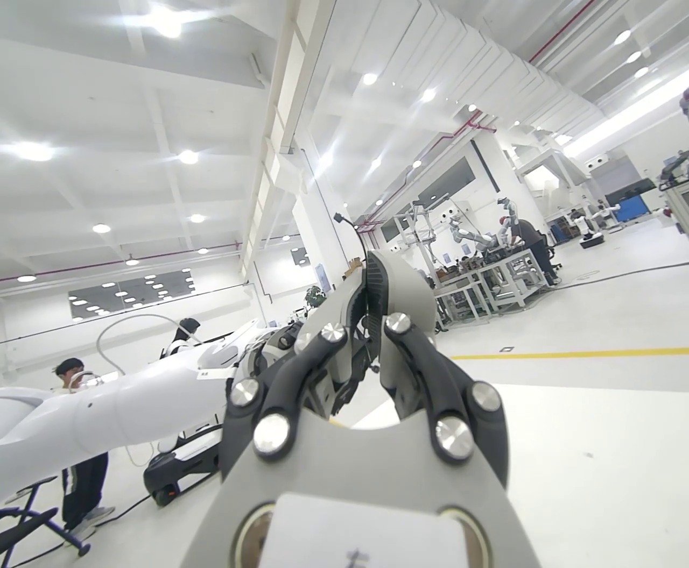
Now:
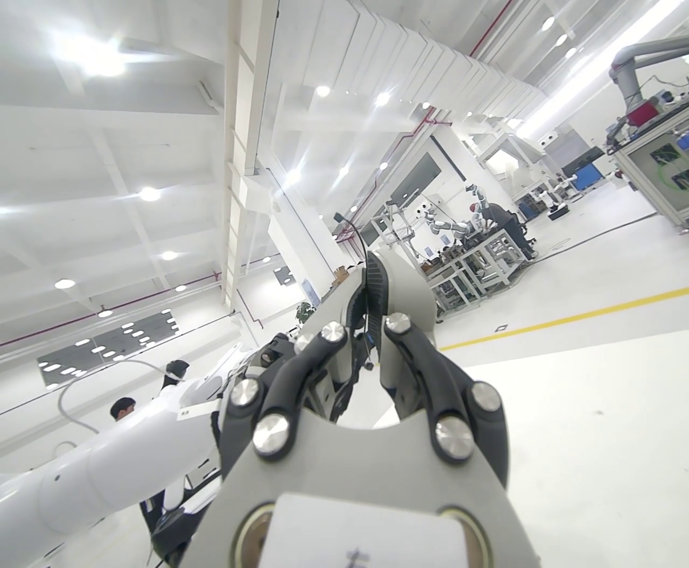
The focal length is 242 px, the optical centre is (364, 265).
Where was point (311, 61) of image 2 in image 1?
[363, 47]
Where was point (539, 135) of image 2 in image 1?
[588, 156]
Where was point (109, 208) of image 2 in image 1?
[150, 165]
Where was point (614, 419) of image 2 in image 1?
[605, 467]
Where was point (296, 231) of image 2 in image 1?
[319, 215]
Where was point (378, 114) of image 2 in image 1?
[421, 110]
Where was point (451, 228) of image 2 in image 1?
[474, 239]
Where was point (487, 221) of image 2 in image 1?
[515, 238]
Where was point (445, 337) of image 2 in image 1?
[448, 347]
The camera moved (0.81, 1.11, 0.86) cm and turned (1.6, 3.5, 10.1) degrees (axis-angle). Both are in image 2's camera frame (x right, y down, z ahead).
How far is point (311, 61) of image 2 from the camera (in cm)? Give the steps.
Match in image 1: (363, 47)
Lens distortion: small
Without the rotation = (363, 47) rotated by (-1.6, -3.5, -10.1) degrees = (311, 62)
Parallax in y = 62 − 61 = 1 px, too small to triangulate
Depth ≈ 278.9 cm
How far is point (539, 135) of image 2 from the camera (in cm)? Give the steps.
Match in image 1: (588, 156)
Lens distortion: small
Without the rotation = (588, 156) rotated by (-1.6, -3.5, -10.1) degrees = (539, 135)
Parallax in x = 539 − 539 = 0 px, too small to triangulate
Depth ≈ 572.5 cm
